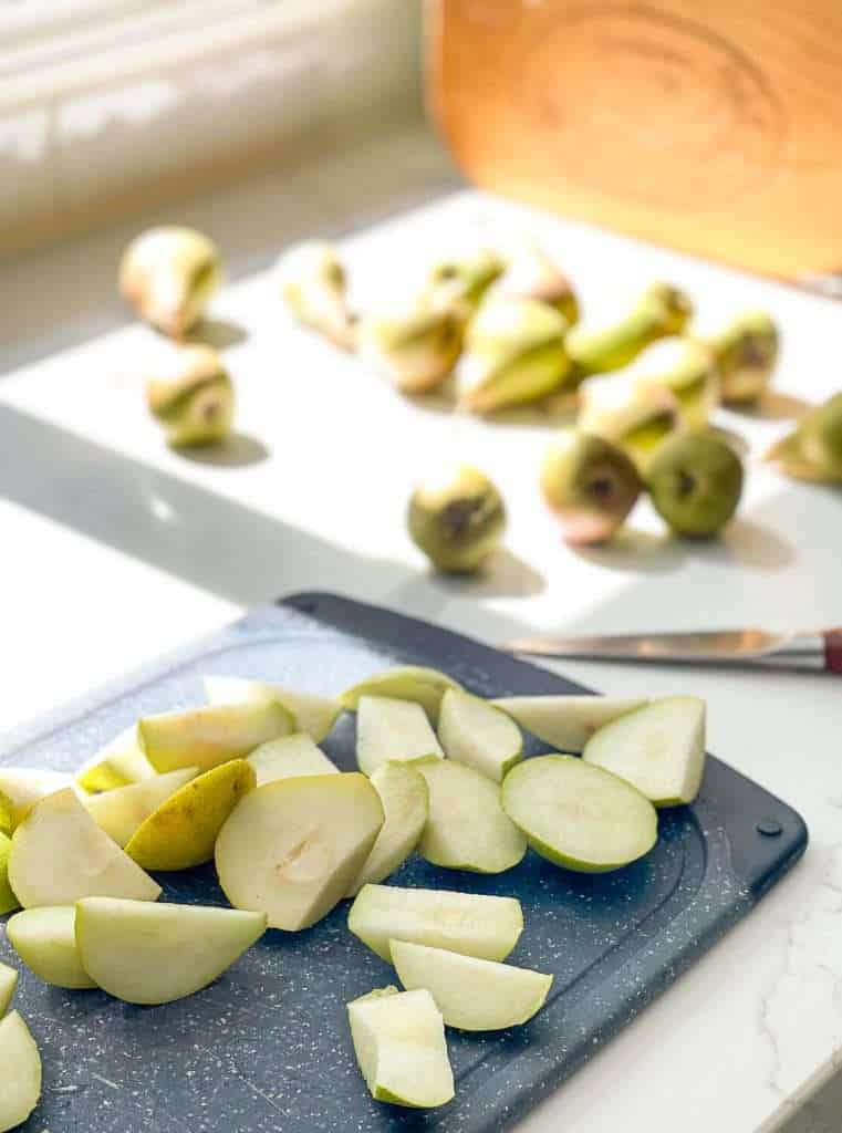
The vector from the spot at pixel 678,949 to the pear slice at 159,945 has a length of 18.0 centimetres.
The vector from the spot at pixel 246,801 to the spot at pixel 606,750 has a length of 14.7 centimetres.
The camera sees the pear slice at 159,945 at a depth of 86.3 centimetres.
